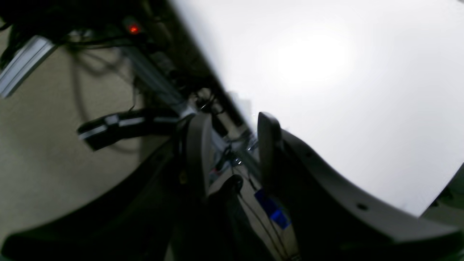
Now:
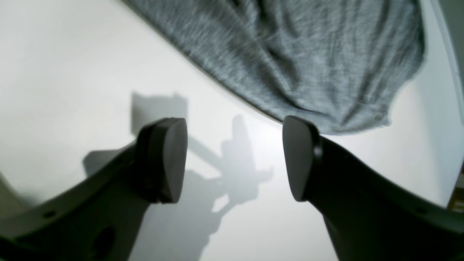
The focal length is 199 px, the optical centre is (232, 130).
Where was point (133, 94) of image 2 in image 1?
out of view
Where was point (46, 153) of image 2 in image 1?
out of view
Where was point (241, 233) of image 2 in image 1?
[329, 86]
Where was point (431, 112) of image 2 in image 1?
out of view
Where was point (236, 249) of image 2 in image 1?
[320, 102]
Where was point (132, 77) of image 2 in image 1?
out of view
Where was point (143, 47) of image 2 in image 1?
out of view
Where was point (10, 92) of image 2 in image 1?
out of view
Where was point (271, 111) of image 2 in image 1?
out of view
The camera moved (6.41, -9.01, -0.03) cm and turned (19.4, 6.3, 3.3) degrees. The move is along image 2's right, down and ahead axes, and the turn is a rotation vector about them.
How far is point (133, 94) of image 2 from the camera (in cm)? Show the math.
Match in image 1: out of view, so can't triangulate
Depth by eye ≈ 14.8 cm
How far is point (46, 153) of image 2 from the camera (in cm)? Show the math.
Match in image 1: out of view, so can't triangulate
Depth by eye ≈ 12.8 cm
